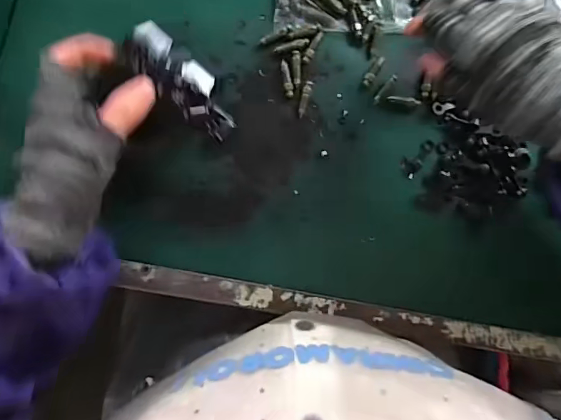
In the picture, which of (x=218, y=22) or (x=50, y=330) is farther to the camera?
(x=218, y=22)

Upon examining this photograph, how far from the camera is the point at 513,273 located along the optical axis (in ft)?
1.207

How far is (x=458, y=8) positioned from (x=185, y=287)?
27.5 centimetres

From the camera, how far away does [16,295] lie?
252 mm

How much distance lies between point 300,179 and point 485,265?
171mm

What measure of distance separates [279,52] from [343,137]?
0.277ft

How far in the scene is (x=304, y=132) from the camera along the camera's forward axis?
0.347 metres

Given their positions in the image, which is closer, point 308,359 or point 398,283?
point 308,359

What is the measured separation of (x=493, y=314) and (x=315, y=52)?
0.261 metres

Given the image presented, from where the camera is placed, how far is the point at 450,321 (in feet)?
1.211

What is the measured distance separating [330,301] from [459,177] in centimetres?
14.5

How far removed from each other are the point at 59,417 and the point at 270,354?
0.949 ft

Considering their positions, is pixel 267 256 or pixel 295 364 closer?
pixel 295 364

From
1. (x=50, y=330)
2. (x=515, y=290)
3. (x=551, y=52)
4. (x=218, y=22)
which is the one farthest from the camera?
(x=515, y=290)

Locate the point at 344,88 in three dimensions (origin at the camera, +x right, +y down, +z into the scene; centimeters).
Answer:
(5.4, -10.0, 34.6)

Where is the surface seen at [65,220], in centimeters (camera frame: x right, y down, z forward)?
(-11.8, 0.3, 26.4)

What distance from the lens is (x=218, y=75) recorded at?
33.5cm

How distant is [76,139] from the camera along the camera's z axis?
260 millimetres

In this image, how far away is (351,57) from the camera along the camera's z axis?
0.343m

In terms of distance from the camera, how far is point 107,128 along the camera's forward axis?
0.868 ft

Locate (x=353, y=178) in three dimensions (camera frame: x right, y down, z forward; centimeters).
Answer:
(6.1, -2.7, 35.7)

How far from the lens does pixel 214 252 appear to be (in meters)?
0.352

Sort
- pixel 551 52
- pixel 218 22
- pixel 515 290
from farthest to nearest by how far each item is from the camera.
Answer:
pixel 515 290 → pixel 218 22 → pixel 551 52
